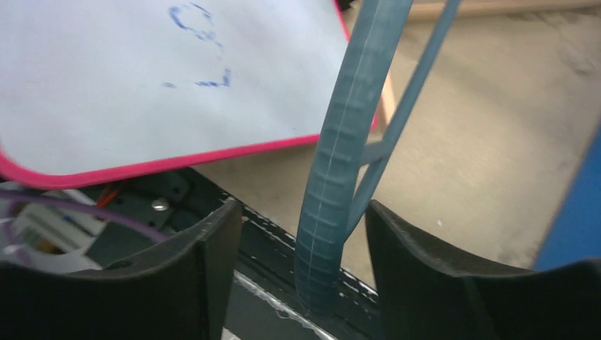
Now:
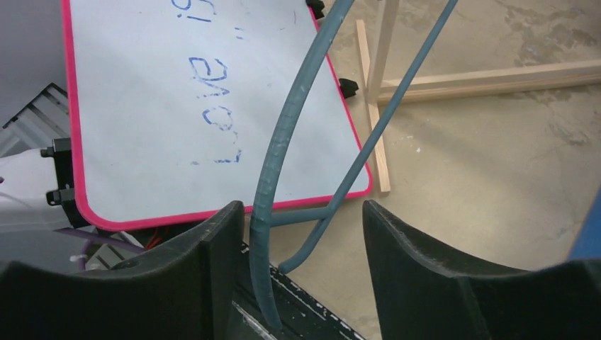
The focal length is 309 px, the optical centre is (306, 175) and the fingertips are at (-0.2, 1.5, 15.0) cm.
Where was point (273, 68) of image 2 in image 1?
out of view
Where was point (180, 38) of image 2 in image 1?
out of view
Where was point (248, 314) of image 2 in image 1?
[241, 274]
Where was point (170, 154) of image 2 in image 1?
[129, 70]
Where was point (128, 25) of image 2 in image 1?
out of view
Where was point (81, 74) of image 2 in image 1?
out of view
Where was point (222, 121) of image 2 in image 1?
[199, 26]
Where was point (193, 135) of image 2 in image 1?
[162, 43]
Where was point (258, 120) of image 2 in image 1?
[246, 29]
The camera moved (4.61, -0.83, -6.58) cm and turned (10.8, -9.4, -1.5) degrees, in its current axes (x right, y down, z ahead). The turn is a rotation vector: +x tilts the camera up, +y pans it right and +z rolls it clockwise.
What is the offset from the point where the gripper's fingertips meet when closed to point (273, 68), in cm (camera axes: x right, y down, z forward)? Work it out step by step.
In image 1: out of view, so can't triangulate
Estimated depth ≈ 35.9 cm
Right of the camera = (x − centre x) × depth ÷ focal length = (273 − 306) × 35.9 ÷ 309 = -3.8 cm
Down from the camera = (y − centre y) × depth ÷ focal length = (68 − 175) × 35.9 ÷ 309 = -12.4 cm
From the fingertips = (right, down, depth) − fingertips = (-3.8, -12.4, 35.9) − (-0.2, 1.5, 15.0) = (-3.6, -13.9, 20.9) cm
Between the fingers? no
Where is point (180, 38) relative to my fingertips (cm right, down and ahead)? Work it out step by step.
In image 1: out of view, so can't triangulate
Estimated depth ≈ 30.1 cm
Right of the camera ≈ -12.4 cm
Down from the camera ≈ -13.5 cm
From the fingertips = (right, down, depth) − fingertips = (-12.4, -13.5, 30.1) − (-0.2, 1.5, 15.0) = (-12.2, -15.0, 15.1) cm
Between the fingers? no
